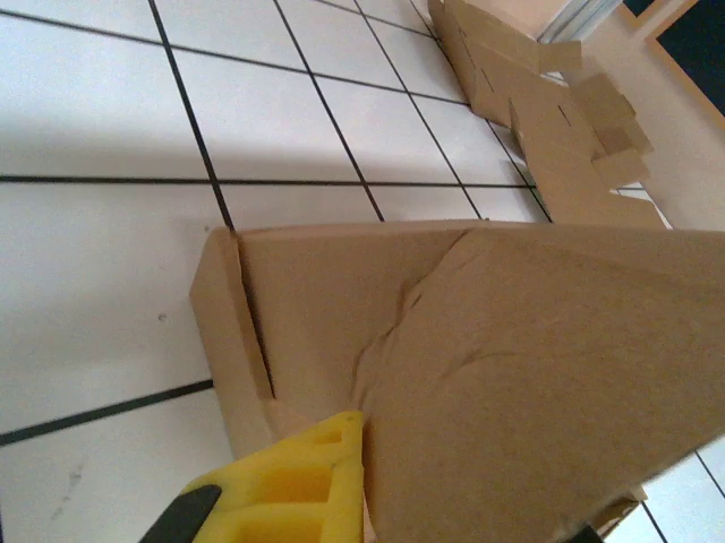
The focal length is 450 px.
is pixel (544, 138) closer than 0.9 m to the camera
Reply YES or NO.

YES

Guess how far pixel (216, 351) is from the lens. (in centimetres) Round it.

17 cm

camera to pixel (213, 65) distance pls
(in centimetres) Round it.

27 cm

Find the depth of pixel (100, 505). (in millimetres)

140 mm

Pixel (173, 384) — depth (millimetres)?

169 mm

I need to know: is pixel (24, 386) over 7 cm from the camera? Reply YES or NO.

YES

